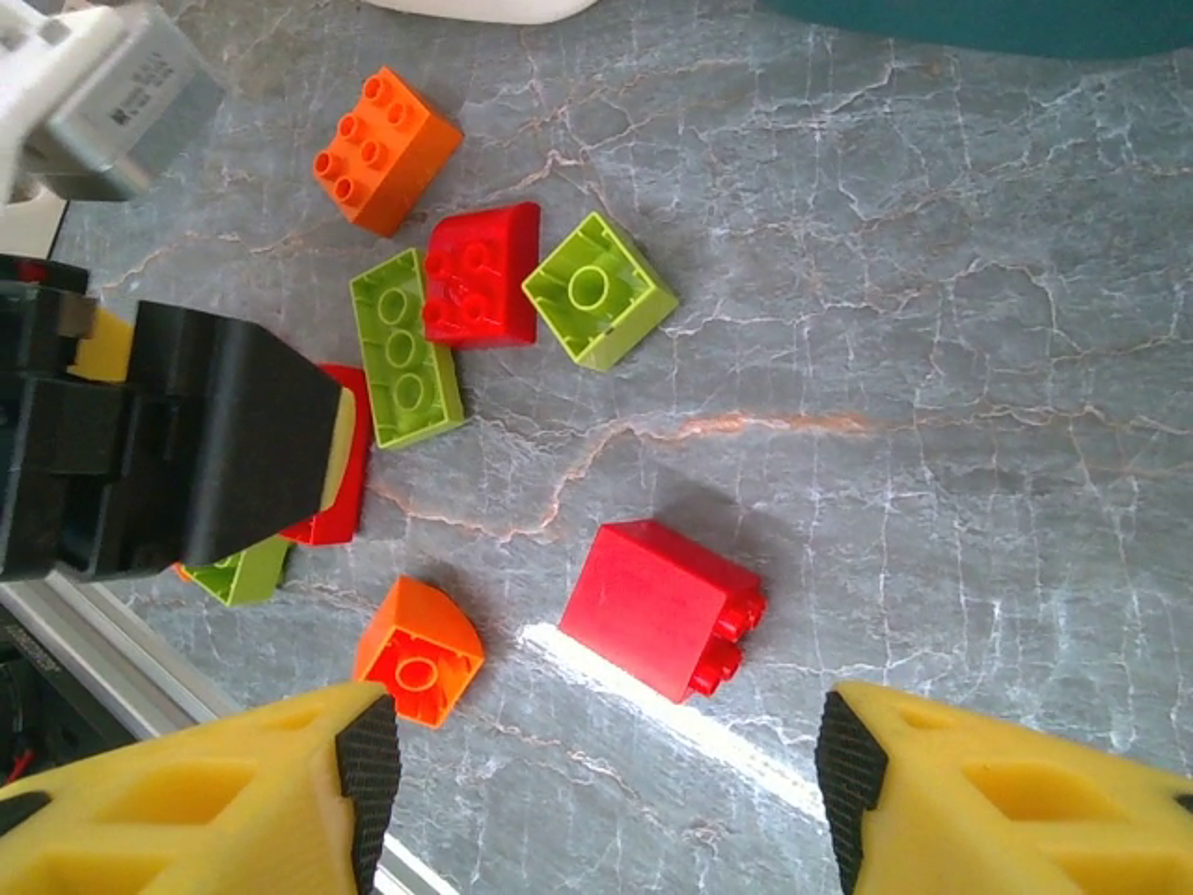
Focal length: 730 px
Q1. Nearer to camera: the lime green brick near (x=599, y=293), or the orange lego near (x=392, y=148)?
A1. lime green brick

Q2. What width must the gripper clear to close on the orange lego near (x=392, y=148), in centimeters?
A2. 3.7

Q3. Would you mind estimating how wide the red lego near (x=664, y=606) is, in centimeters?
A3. 4.7

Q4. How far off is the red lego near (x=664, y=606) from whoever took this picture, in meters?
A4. 0.181

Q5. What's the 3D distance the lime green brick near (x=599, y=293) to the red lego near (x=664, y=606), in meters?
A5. 0.093

